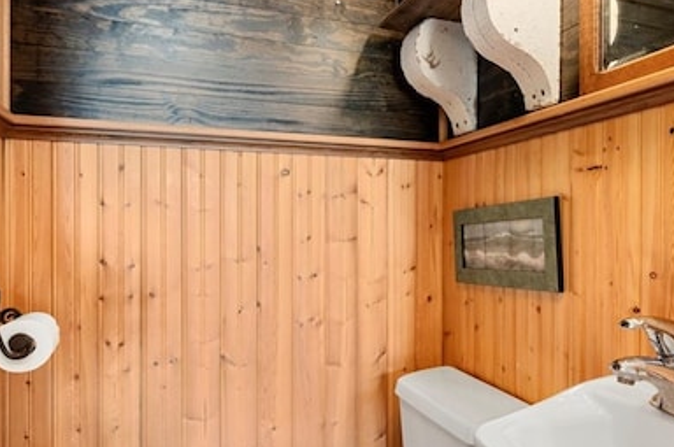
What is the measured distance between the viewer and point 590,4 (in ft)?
3.82

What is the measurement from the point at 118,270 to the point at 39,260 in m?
0.19

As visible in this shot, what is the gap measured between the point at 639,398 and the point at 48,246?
1.43m

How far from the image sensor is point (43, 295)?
4.83ft

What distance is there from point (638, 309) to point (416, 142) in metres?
0.91

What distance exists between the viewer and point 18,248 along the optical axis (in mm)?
1463

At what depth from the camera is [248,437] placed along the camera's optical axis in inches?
62.6

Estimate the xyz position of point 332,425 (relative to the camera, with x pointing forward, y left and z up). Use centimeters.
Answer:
(166, 1, -63)

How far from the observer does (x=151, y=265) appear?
154 cm

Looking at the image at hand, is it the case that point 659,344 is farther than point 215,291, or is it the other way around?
point 215,291

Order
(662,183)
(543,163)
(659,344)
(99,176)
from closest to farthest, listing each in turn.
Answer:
(659,344), (662,183), (543,163), (99,176)

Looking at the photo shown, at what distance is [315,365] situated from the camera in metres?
1.64

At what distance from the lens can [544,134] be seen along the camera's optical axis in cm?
127

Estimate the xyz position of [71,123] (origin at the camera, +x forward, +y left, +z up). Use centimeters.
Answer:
(147, 68, 26)

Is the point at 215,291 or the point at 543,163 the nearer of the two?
the point at 543,163

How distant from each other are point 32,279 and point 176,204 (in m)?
0.40

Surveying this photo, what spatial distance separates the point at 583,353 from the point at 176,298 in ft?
3.53

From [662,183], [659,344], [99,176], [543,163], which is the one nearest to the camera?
[659,344]

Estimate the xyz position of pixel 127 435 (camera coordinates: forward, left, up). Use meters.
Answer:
(1.51, 0.56, -0.58)

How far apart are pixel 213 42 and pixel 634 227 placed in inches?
48.5

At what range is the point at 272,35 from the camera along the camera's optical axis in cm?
165

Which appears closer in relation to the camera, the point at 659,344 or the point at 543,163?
the point at 659,344

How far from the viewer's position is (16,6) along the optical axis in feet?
4.89
